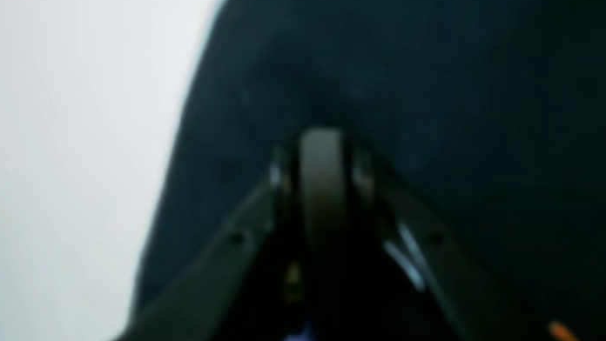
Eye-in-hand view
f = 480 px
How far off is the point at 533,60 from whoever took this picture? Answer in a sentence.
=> Its depth is about 13.3 cm.
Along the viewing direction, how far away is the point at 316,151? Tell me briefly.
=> Depth: 10.1 cm.
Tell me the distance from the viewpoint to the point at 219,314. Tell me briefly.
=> Close to 6.6 cm.
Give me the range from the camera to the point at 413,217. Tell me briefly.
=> 8.5 cm or so.
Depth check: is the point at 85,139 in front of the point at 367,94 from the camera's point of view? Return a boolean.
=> False
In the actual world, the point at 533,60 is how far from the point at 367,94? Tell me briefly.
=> Looks like 5.3 cm.
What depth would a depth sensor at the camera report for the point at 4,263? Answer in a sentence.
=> That's 24.8 cm.
